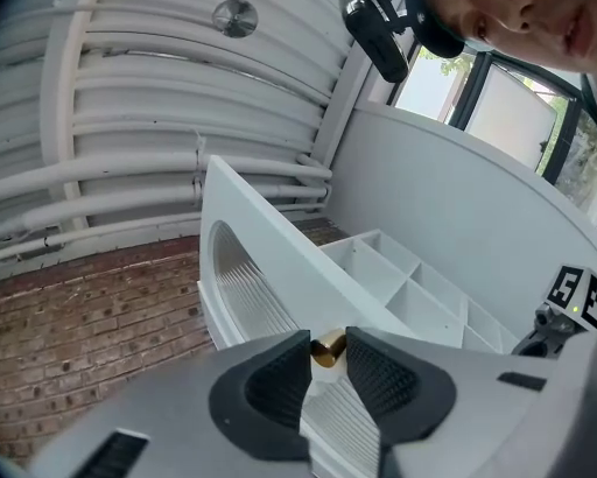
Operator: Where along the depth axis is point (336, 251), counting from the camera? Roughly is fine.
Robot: around 31 inches
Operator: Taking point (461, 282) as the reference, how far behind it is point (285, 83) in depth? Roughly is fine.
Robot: around 7 inches
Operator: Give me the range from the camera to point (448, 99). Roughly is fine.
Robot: around 36 inches
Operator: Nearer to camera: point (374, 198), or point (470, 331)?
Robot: point (470, 331)
